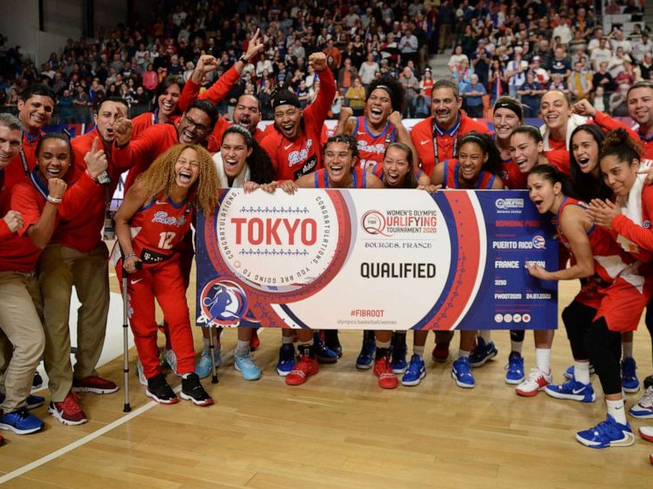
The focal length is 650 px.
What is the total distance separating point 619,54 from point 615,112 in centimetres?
206

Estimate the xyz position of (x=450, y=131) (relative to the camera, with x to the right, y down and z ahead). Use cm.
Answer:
(91, -83, 477)

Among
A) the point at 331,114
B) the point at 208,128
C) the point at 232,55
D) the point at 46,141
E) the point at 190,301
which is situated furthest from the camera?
the point at 232,55

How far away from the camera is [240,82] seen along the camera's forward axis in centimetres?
1501

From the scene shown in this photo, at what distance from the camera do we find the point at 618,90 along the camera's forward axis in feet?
42.4

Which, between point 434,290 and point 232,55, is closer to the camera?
point 434,290

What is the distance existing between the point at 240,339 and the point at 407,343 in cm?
161

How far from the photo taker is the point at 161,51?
20.4 metres

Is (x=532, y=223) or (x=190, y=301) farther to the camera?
(x=190, y=301)

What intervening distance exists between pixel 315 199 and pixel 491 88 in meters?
10.9

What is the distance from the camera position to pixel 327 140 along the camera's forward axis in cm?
451

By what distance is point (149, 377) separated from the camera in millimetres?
4300

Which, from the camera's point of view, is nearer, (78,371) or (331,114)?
(78,371)

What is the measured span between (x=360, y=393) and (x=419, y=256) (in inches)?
40.3

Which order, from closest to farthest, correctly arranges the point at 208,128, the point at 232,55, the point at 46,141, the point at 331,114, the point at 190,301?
1. the point at 46,141
2. the point at 208,128
3. the point at 190,301
4. the point at 331,114
5. the point at 232,55

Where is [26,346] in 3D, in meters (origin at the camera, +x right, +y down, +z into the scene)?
(-1.70, 0.58, 3.74)

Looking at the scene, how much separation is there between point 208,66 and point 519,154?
238 cm

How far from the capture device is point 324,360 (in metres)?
5.11

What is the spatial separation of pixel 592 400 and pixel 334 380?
1742 millimetres

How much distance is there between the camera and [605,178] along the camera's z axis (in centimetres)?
351

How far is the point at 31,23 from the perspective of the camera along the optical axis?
73.7ft

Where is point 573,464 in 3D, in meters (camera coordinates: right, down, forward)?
(1.29, 1.15, 3.40)

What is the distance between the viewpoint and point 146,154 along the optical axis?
4.44 meters
